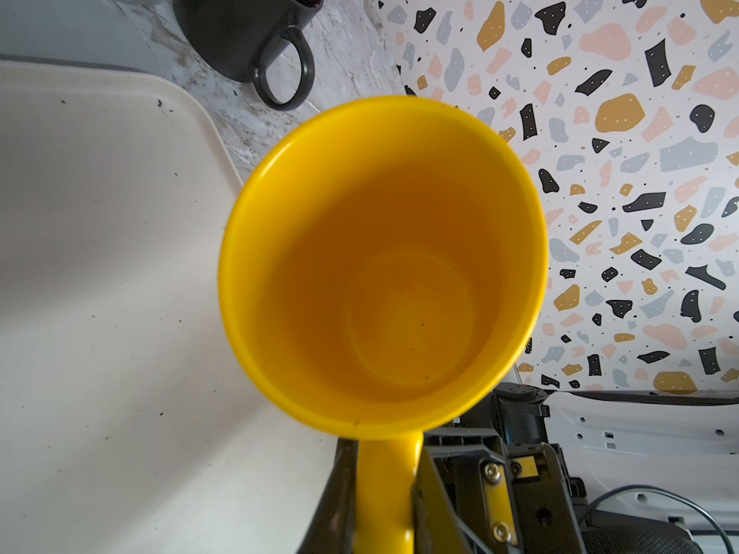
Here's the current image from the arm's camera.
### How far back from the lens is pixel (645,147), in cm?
50.4 cm

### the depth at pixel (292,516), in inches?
9.9 in

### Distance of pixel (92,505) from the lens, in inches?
6.9 in

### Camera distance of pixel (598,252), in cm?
59.0 cm

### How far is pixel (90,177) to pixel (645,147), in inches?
28.3 in

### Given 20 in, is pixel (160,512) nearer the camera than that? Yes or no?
Yes

